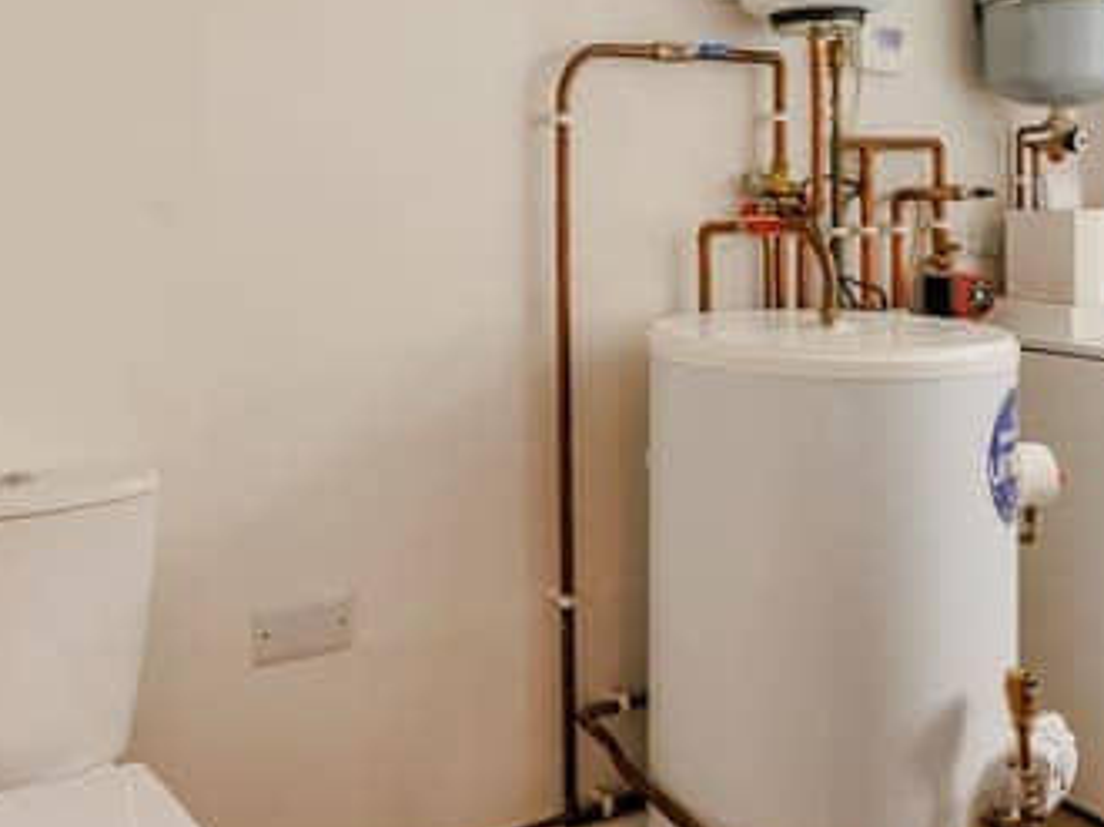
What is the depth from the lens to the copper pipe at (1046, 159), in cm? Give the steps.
Edges: (1051, 109), (1051, 208)
Physical span across the line of sight ≈ 22.7 cm
Span in the image = 208 − 109 = 99 px
Focal length ≈ 1240 px
Depth = focal length × physical span / span in the image = 1240 × 22.7 / 99 = 284.3 cm
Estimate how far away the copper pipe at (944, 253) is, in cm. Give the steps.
Edges: (941, 184), (941, 316)
Physical span across the line of sight ≈ 28.2 cm
Span in the image = 316 − 184 = 132 px
Depth = focal length × physical span / span in the image = 1240 × 28.2 / 132 = 264.9 cm
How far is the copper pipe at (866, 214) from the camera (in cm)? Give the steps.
Edges: (860, 145), (869, 293)
Physical span across the line of sight ≈ 31.3 cm
Span in the image = √((869 − 860)² + (293 − 145)²) = 148 px
Depth = focal length × physical span / span in the image = 1240 × 31.3 / 148 = 262.2 cm
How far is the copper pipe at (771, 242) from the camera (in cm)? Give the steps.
Edges: (694, 264), (836, 265)
Physical span across the line of sight ≈ 27.7 cm
Span in the image = √((836 − 694)² + (265 − 264)²) = 142 px
Depth = focal length × physical span / span in the image = 1240 × 27.7 / 142 = 241.9 cm
